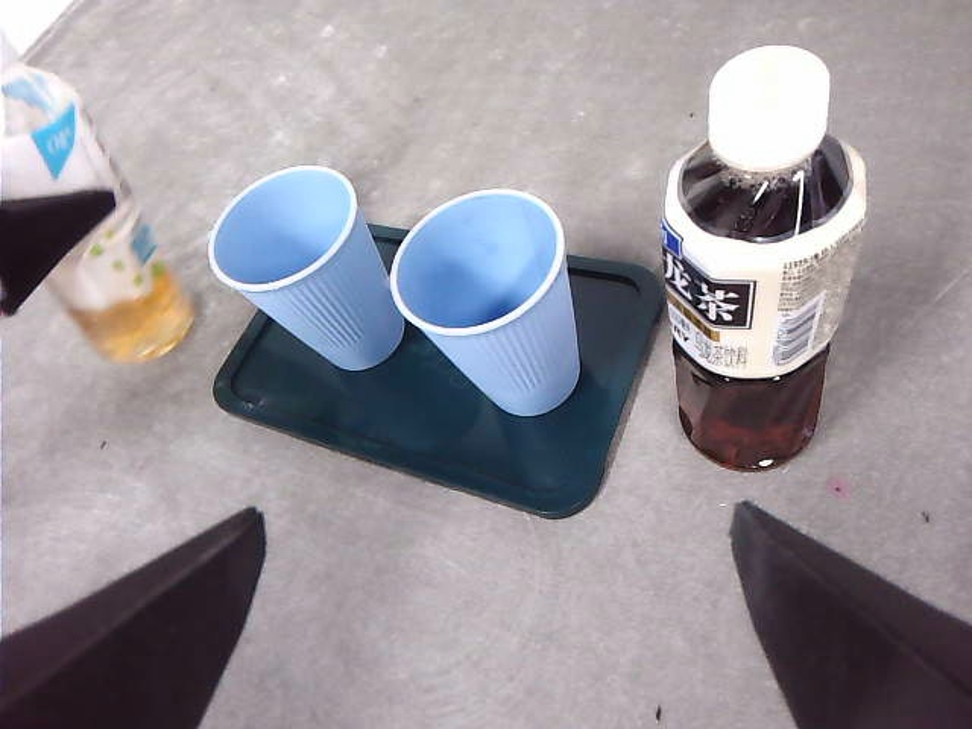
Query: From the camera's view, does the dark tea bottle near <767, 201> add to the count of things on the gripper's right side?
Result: yes
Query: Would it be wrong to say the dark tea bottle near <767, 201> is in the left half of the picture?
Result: yes
